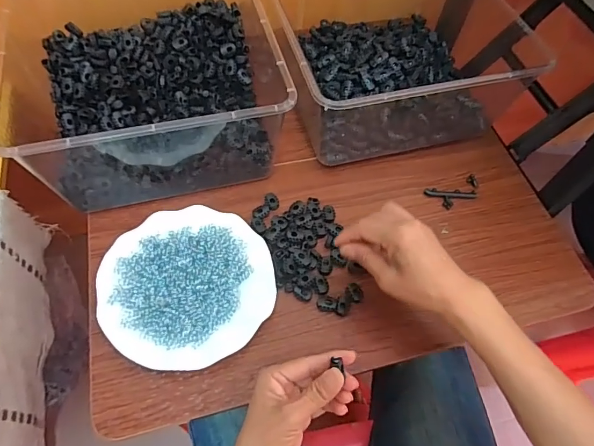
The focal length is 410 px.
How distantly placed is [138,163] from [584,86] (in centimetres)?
58.2

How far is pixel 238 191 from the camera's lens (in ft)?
1.764

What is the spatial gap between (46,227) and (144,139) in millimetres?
245

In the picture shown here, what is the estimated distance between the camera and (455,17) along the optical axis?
667 mm

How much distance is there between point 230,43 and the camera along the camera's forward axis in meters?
0.558

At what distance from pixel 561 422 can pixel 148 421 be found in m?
0.369

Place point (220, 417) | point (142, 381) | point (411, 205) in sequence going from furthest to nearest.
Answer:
1. point (411, 205)
2. point (220, 417)
3. point (142, 381)

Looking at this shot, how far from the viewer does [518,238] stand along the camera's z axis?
1.690 feet

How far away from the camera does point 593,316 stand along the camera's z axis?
3.299 ft

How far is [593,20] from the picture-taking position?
423 mm

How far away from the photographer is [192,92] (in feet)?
1.811

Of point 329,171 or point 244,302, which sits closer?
point 244,302

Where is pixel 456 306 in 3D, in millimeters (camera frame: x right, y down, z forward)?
(146, 76, 373)

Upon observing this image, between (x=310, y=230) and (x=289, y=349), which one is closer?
(x=289, y=349)

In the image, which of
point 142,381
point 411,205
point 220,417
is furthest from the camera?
point 411,205

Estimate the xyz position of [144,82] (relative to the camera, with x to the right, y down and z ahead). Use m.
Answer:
(-0.201, -0.186, 0.539)

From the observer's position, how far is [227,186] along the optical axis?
1.780ft

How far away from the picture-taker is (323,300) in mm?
462

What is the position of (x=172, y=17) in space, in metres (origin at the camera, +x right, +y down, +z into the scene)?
(-0.171, -0.281, 0.557)

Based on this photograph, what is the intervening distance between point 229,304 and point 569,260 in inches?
16.30

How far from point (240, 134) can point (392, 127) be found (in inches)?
8.03

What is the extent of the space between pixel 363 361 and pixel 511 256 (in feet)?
0.763

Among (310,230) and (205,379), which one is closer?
(205,379)
